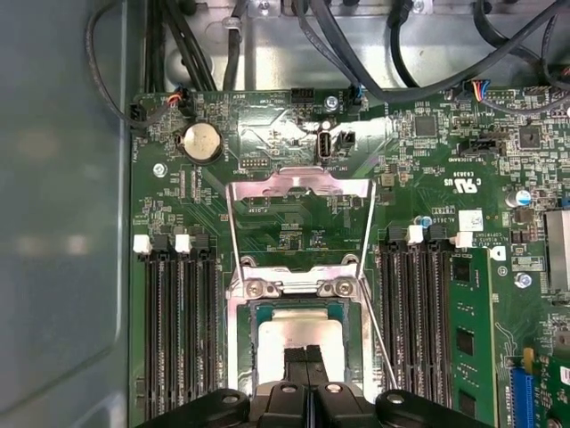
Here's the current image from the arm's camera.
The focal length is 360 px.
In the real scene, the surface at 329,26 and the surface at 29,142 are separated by 118 mm, point to point.
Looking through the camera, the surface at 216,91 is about 196 mm away.
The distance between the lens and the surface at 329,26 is 141 mm.
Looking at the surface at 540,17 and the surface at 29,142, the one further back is the surface at 540,17.
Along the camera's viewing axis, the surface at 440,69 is 210 mm out.
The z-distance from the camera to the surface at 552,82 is 188 mm.
